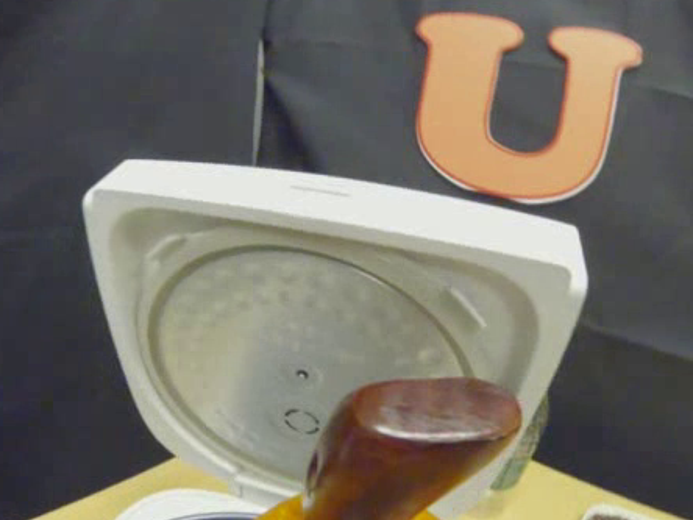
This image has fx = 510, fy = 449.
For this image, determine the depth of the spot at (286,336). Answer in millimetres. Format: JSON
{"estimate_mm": 245}
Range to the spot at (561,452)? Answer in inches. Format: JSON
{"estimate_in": 27.8}
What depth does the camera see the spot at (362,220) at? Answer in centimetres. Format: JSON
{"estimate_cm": 19.6}
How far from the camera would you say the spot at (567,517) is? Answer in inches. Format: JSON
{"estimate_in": 20.0}
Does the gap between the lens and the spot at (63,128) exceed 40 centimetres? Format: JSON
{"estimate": true}
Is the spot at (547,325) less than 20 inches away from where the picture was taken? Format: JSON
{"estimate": true}
